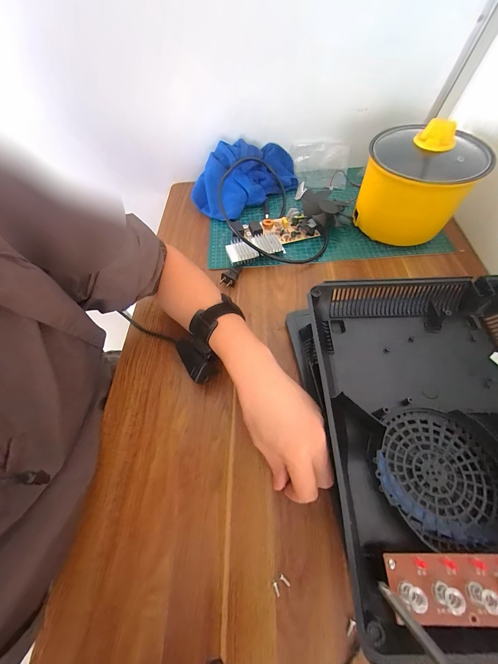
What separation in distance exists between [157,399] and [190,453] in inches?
3.38

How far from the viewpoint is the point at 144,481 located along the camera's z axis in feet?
0.954

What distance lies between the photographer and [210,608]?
0.233 metres

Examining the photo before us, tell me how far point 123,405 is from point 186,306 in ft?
0.529

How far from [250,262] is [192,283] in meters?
0.135

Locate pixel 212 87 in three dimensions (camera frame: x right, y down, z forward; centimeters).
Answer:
(-11.4, -76.1, 76.5)

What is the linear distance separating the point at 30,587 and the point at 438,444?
38.6 centimetres

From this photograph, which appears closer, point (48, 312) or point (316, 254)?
point (48, 312)

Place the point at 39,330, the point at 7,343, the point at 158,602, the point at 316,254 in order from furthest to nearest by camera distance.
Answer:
the point at 316,254
the point at 158,602
the point at 39,330
the point at 7,343

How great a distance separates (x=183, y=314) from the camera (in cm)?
36.6

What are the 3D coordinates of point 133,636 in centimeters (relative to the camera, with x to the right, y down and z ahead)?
(-10.7, 28.2, 22.7)

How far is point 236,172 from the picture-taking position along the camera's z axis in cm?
48.3

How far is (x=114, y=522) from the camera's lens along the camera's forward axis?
270 mm

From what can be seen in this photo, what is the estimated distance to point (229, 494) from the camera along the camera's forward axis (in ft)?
0.904

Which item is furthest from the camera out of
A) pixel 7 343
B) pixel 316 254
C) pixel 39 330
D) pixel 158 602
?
pixel 316 254

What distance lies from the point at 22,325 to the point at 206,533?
10.49 inches

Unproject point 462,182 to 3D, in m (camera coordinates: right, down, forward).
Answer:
(0.300, -0.210, 0.345)

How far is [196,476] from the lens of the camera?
0.287m

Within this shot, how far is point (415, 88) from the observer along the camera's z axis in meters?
0.446

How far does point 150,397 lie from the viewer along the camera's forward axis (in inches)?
13.39

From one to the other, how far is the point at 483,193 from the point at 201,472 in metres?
0.676

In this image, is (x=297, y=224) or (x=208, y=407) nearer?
(x=208, y=407)

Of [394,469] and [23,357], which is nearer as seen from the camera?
[23,357]
